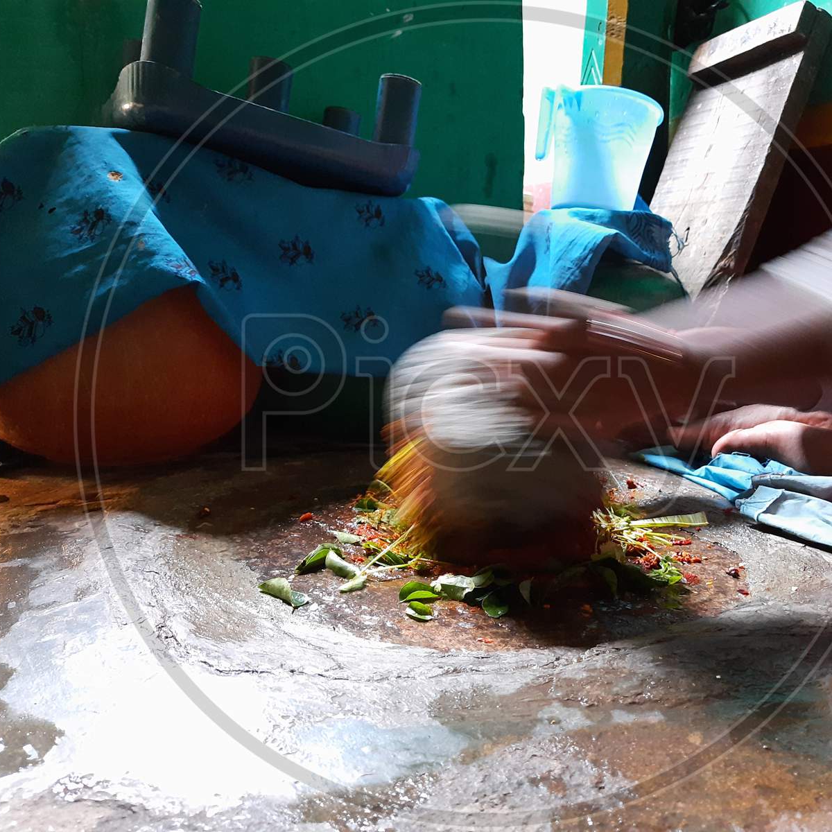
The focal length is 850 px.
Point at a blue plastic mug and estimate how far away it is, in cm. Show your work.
Position in the image: (597, 143)
Edges: (592, 206), (601, 84)
Apparent span = sqrt((601 - 592)^2 + (206 - 84)^2) = 122 px
True span: about 14.9 cm
Distance from the camera = focal length * true span / apparent span = 850 * 14.9 / 122 = 103.8 cm
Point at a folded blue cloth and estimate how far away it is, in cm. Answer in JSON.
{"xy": [795, 505], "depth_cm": 68.6}
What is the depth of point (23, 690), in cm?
42.0
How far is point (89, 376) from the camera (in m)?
0.728
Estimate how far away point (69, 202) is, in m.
0.726
